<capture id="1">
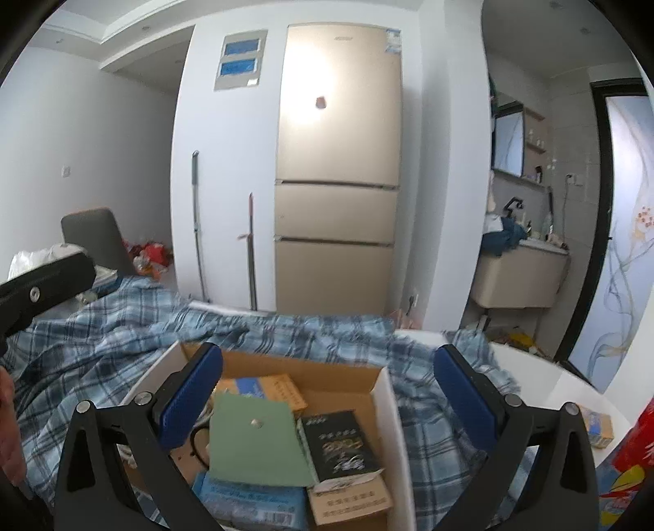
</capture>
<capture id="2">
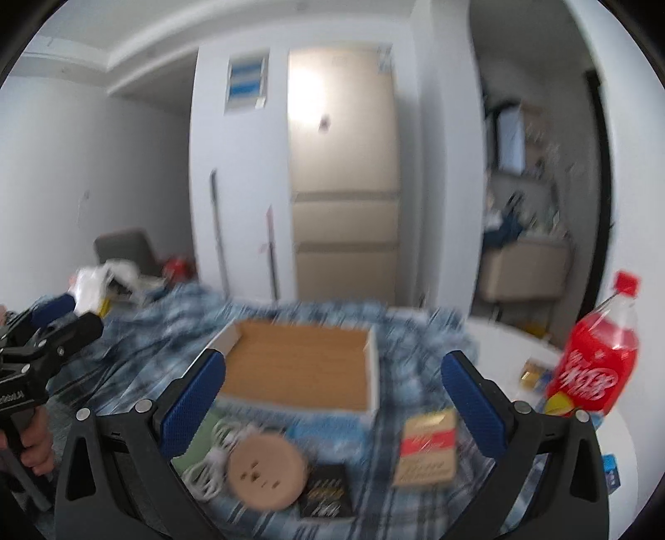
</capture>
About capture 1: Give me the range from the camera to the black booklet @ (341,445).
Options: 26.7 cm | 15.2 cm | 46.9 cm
15.2 cm
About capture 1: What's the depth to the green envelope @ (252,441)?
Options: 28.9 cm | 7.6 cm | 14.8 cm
14.8 cm
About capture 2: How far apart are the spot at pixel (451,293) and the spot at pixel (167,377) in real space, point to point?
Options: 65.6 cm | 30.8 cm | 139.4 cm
139.4 cm
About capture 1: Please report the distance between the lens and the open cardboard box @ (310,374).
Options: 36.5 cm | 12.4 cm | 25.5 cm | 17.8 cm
25.5 cm
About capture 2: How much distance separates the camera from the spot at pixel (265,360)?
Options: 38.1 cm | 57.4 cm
38.1 cm
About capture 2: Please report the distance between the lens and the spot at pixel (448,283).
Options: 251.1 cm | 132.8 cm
132.8 cm
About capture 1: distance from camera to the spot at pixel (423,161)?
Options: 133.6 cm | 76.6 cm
133.6 cm
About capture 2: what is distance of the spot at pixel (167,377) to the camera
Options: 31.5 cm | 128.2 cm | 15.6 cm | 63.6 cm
31.5 cm
